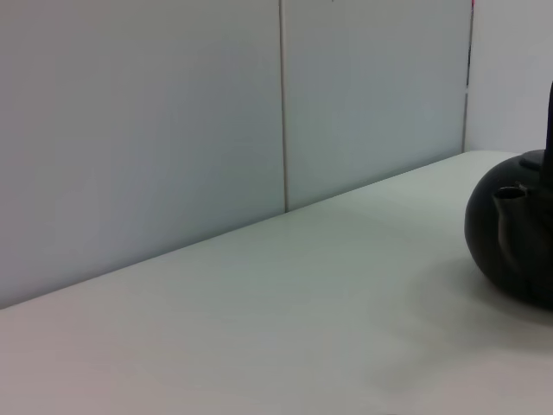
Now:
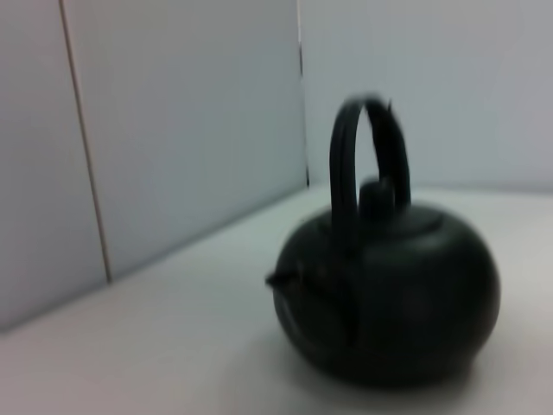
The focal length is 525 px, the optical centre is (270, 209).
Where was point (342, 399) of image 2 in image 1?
[528, 319]
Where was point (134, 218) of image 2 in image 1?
[308, 161]
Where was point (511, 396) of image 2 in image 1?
out of view
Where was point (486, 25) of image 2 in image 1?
out of view
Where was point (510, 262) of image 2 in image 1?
out of view
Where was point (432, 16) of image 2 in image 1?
out of view
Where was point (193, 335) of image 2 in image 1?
[376, 256]
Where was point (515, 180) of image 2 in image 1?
out of view
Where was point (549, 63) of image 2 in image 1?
out of view
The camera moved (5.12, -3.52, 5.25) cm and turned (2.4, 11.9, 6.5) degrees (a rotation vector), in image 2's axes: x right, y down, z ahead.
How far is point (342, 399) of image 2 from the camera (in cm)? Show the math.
Match in image 1: (528, 319)
Lens distortion: small
Corrected for the turn = (528, 319) rotated by (-2.4, -11.9, -6.5) degrees = (416, 311)
Shift in y = 311 - 399 = -88 px
Pixels from centre = 311 - 209 = 102 px
Depth = (focal length · move down - pixels from centre · move ahead) / shift = (525 · (-3.52) - 102 · 5.25) / (-88) = (-1848 - 535.5) / (-88) = -2383.5 / (-88) = 27.1 cm
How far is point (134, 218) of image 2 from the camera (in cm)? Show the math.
Match in image 1: (308, 161)
Lens distortion: small
Corrected for the turn = (308, 161) rotated by (-2.4, -11.9, -6.5) degrees = (194, 185)
Shift in x = 194 - 134 = 60 px
Pixels from centre = 194 - 270 = -76 px
Depth = (focal length · move right - pixels from centre · move ahead) / shift = (525 · 5.12 - (-76) · 5.25) / 60 = (2688 - (-399)) / 60 = 3087 / 60 = 51.5 cm
